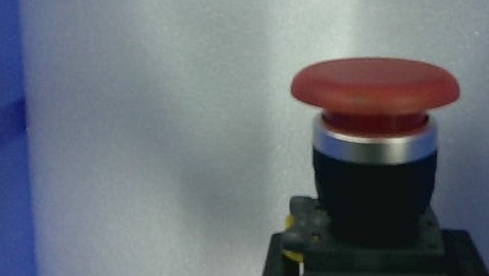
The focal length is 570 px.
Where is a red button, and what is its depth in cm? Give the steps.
Pixel: (377, 96)
Opposite edges: (294, 96), (458, 96)
Apparent size = 458 - 294 = 164 px
Real size ≈ 4.2 cm
Depth = focal length · real size / apparent size = 570 · 4.2 / 164 = 14.6 cm
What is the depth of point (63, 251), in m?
0.185
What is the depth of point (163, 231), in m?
0.186
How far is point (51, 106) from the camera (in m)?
0.178
